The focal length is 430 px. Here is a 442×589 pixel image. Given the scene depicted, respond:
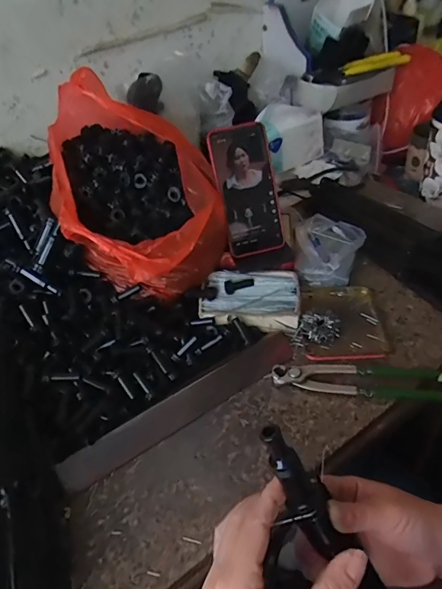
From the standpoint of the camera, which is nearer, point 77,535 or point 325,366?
point 77,535

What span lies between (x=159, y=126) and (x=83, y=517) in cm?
46.2

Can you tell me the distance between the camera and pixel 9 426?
16.65 inches

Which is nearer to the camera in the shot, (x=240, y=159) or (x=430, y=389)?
(x=430, y=389)

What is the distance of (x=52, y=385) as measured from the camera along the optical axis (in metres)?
0.46

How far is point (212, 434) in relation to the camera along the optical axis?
0.46 m

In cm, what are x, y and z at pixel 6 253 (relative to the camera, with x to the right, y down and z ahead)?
(-28.4, -5.5, 57.4)

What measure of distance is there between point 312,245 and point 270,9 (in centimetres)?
52.2

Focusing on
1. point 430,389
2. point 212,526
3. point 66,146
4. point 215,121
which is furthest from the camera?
point 215,121

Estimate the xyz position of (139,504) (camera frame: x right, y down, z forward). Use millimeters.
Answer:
(-79, 201, 411)

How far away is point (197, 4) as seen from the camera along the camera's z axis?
0.79 meters

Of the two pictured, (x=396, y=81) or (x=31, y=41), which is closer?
(x=31, y=41)

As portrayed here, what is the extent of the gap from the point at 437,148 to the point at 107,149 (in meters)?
0.55

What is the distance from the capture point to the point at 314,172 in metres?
0.83

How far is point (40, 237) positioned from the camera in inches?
21.30

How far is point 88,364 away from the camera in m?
0.48

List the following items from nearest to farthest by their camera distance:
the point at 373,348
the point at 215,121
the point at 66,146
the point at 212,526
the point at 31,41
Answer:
the point at 212,526
the point at 373,348
the point at 66,146
the point at 31,41
the point at 215,121

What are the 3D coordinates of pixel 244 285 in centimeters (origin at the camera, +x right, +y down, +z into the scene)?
(3.1, -1.2, 57.8)

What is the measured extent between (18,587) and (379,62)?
964 millimetres

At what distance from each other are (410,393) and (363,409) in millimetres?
52

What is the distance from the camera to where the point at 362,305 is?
57.6 centimetres

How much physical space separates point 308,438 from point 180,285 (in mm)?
235

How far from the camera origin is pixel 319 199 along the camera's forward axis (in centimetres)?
76.3
